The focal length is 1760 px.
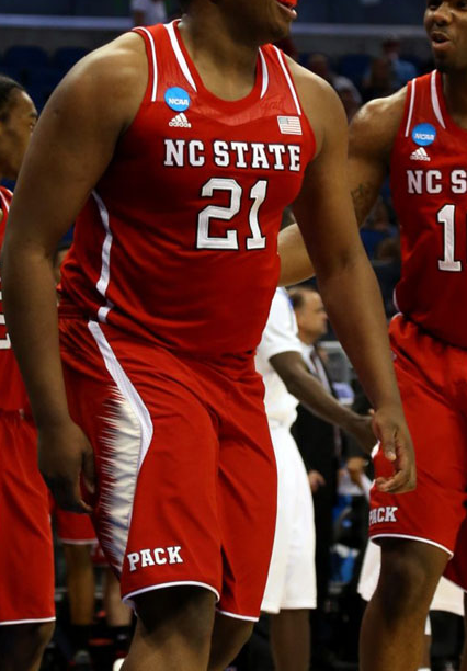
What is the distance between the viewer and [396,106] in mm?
4357

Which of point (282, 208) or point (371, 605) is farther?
point (371, 605)

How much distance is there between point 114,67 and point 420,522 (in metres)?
1.35

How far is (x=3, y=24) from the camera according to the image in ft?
56.0

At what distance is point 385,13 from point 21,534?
14.2 meters

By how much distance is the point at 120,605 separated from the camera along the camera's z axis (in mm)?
8772

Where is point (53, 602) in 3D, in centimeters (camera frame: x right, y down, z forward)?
(-46, 68, 444)

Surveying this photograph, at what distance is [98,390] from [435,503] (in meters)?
1.03

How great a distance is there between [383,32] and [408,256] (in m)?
14.1

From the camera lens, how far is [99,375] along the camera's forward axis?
11.1ft

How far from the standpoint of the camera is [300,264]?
4483 millimetres

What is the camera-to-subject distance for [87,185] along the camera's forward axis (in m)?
3.33

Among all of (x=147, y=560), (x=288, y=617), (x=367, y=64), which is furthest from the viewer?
(x=367, y=64)

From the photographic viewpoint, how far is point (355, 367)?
3.81 meters

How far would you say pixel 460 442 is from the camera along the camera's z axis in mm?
4128

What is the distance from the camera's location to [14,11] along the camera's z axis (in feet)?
55.5

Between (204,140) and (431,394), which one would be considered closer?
(204,140)

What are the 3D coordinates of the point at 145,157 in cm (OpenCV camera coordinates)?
(-17, -34, 335)

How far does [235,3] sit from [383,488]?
3.44 feet

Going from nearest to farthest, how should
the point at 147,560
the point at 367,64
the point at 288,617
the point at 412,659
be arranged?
the point at 147,560 → the point at 412,659 → the point at 288,617 → the point at 367,64

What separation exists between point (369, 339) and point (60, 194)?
800 millimetres

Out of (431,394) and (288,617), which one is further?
(288,617)

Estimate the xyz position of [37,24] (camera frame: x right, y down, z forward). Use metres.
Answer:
(-1.89, -2.99, 17.15)
